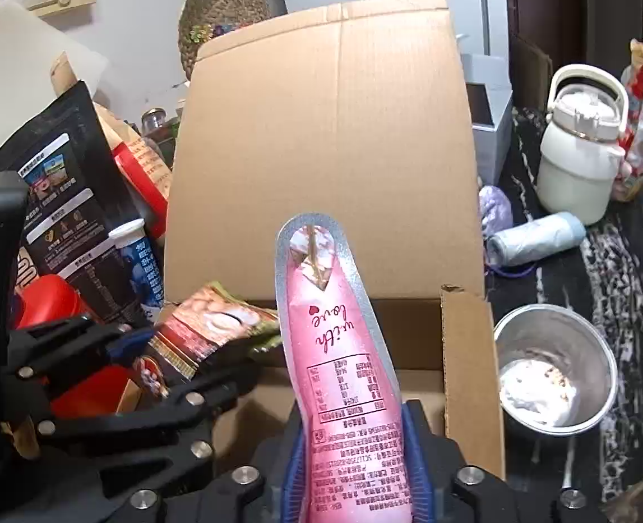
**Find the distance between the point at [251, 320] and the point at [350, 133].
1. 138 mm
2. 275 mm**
1

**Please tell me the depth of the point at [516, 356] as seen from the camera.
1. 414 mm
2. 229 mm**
2

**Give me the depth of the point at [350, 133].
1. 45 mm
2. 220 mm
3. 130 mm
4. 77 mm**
2

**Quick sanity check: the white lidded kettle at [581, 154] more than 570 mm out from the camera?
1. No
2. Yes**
1

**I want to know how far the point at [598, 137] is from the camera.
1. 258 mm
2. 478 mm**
1

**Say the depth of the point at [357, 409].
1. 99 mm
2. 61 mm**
1

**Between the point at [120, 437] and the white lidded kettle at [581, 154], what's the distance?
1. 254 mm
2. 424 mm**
2

